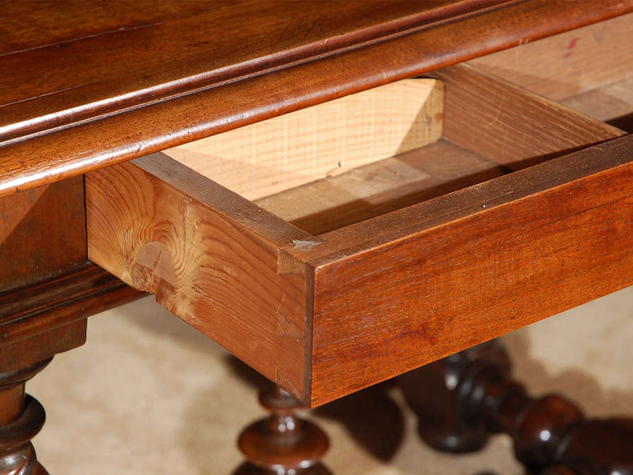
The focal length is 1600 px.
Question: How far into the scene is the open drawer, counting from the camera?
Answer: 103.4 cm

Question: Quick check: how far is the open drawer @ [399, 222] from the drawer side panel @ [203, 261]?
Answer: 13.3 cm

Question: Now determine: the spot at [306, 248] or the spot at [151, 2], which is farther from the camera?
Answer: The spot at [151, 2]

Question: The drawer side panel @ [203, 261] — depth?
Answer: 106.2 cm

